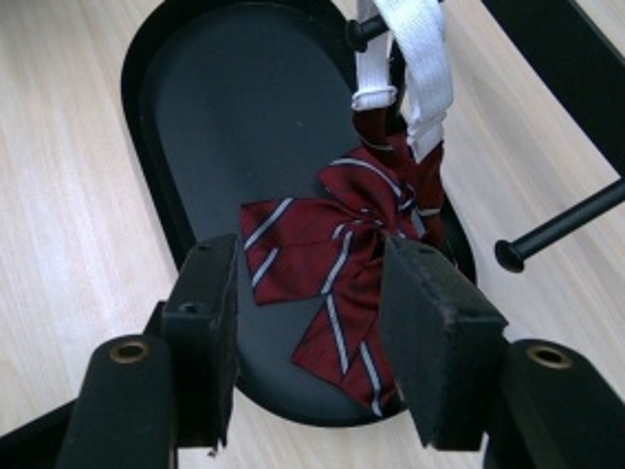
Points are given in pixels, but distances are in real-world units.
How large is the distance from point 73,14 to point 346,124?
230 millimetres

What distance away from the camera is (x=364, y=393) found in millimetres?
263

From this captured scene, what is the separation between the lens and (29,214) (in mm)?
305

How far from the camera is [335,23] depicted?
320mm

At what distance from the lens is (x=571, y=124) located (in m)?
0.32

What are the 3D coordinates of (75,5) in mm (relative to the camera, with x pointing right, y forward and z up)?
(-183, 353, 178)

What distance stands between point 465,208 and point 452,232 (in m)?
0.03

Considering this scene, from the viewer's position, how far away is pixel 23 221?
0.996 ft

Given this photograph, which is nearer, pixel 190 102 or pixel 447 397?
pixel 447 397

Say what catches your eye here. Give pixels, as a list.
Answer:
- bow tie (326,247)

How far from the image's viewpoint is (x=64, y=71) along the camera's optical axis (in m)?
0.34

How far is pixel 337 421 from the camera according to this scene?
0.875ft

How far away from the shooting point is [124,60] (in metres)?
0.31

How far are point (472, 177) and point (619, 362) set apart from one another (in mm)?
132

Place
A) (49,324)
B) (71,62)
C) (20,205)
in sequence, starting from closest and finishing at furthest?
1. (49,324)
2. (20,205)
3. (71,62)

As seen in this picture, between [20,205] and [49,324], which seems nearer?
[49,324]

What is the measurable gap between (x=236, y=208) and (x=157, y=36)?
14.1 centimetres

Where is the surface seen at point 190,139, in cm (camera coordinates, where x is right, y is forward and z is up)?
(-8.3, 31.7, 6.4)
